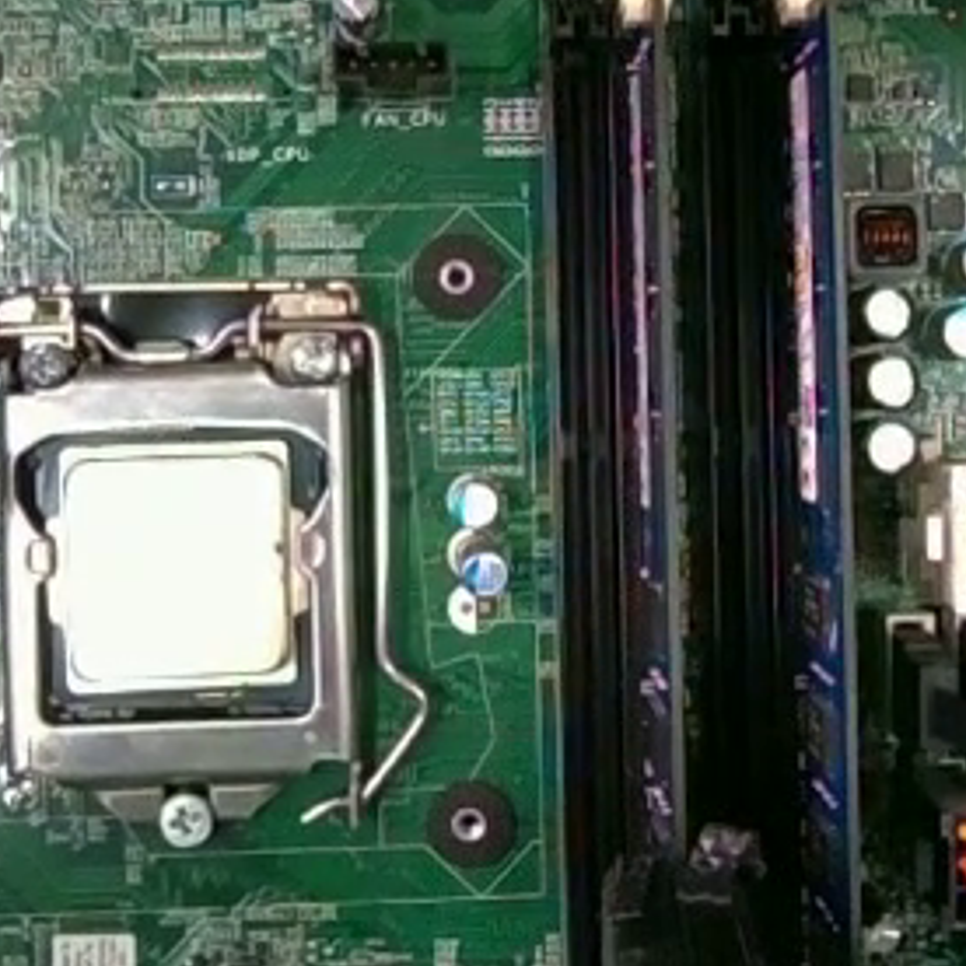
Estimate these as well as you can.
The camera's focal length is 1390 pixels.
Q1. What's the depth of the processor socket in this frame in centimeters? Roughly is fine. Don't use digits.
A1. Eighteen centimetres

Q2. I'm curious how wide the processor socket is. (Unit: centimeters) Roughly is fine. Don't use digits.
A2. Three centimetres

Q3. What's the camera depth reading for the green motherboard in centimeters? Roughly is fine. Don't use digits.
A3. Nineteen centimetres

